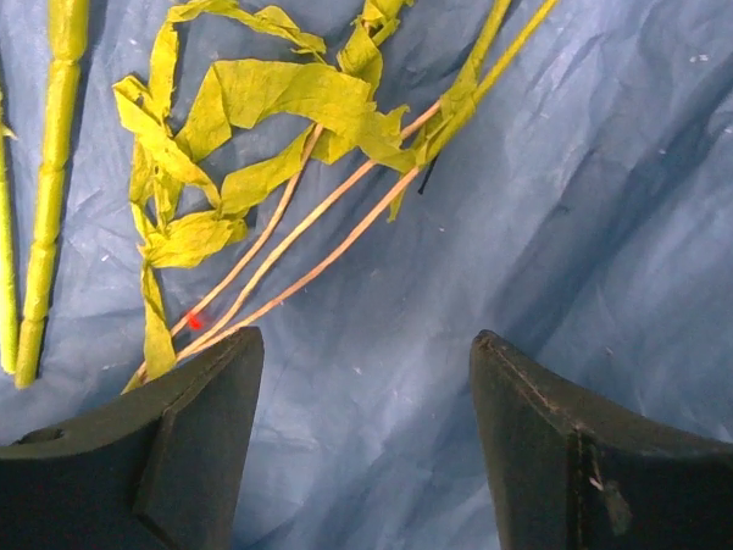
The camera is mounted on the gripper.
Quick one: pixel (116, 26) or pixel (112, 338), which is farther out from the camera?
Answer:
pixel (112, 338)
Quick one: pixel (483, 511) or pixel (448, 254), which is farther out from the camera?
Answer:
pixel (483, 511)
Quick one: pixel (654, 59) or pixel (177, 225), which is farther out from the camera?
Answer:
pixel (177, 225)
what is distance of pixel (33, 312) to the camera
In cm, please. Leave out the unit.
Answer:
16.3
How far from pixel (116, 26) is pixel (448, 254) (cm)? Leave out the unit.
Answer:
10.3
